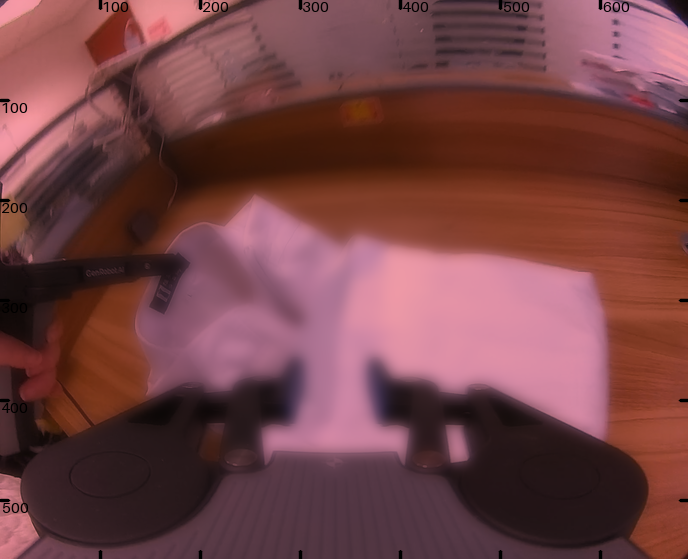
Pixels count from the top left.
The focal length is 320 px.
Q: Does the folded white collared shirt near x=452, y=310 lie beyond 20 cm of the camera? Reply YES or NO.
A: YES
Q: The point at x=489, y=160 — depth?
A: approximately 43.7 cm
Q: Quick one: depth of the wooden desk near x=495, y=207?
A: approximately 39.4 cm
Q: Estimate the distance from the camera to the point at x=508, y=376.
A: approximately 24.4 cm
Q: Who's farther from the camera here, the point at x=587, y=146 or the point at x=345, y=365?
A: the point at x=587, y=146
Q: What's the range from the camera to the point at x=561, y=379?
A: approximately 22.4 cm
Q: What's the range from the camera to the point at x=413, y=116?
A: approximately 42.3 cm
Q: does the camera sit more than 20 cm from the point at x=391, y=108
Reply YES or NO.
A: YES
